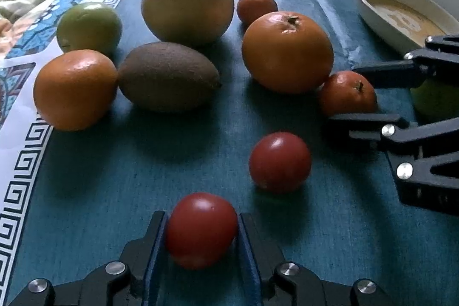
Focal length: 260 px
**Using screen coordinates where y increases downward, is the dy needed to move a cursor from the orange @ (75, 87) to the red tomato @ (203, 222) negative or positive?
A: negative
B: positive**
B

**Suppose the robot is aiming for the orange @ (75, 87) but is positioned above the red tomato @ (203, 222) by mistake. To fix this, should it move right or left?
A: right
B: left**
B

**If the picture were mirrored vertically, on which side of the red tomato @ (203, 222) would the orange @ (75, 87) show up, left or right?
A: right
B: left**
B

